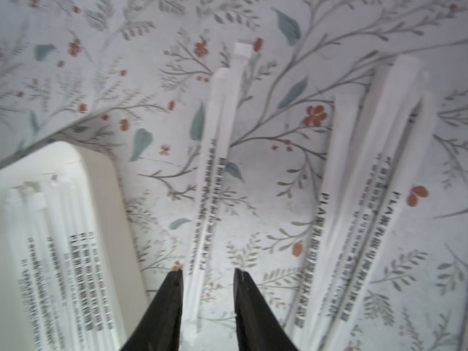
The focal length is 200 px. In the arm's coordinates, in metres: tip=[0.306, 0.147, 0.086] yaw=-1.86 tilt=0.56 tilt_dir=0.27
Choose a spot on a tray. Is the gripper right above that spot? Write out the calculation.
Tray: at (105, 194)
Where the gripper would land: (235, 238)
Offset right in the image ~ -0.109 m
Offset up in the image ~ 0.032 m
Image right, in the arm's axes = (cos(yaw), sin(yaw)) = (cos(-1.86), sin(-1.86)) = (-0.285, -0.958)
Image up, in the arm's axes = (-sin(yaw), cos(yaw)) = (0.958, -0.285)
Move = offset right * image right + offset up * image up = -0.109 * (-0.285, -0.958) + 0.032 * (0.958, -0.285) = (0.062, 0.095) m
Goal = tip + move = (0.306, 0.147) + (0.062, 0.095) = (0.368, 0.242) m
Distance to move = sqrt(0.062**2 + 0.095**2) = 0.113 m
Lined up (within 0.02 m)? 0.113 >= 0.02, so no
